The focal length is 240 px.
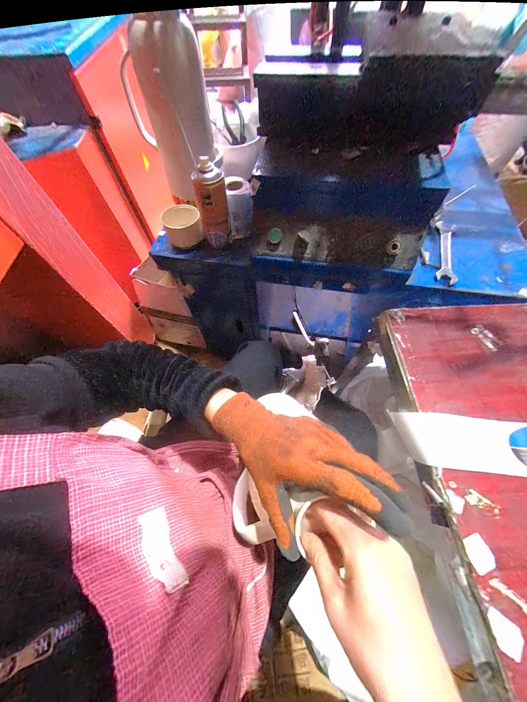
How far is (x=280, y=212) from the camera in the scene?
55.4cm

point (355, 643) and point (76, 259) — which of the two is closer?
point (355, 643)

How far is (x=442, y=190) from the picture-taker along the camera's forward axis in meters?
0.406

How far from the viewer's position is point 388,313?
0.456 m

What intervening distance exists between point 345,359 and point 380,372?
492mm

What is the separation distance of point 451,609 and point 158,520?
20.02 inches

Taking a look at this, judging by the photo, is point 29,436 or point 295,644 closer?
point 29,436

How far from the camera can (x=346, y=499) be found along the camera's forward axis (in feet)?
0.523

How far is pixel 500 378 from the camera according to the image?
39.0cm

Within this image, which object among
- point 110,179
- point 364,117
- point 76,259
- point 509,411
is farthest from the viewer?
point 110,179

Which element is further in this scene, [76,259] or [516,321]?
[76,259]

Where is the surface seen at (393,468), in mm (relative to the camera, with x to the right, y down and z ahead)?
(255, 231, 467)

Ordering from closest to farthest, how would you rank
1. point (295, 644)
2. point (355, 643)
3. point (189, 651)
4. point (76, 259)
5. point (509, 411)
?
point (355, 643) < point (189, 651) < point (509, 411) < point (295, 644) < point (76, 259)

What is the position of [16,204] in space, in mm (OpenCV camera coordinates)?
(-503, -299, 485)

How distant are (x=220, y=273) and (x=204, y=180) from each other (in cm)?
20.3

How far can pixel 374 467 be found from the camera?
0.184m

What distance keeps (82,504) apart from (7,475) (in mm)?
50

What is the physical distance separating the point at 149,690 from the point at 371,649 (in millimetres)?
127

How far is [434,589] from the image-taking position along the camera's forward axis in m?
0.417

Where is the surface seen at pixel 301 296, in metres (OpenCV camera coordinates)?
(0.168, -0.243, 1.066)

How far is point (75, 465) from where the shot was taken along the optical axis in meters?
0.186

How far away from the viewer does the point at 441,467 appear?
0.330 meters

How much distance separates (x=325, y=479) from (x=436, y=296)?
0.533m
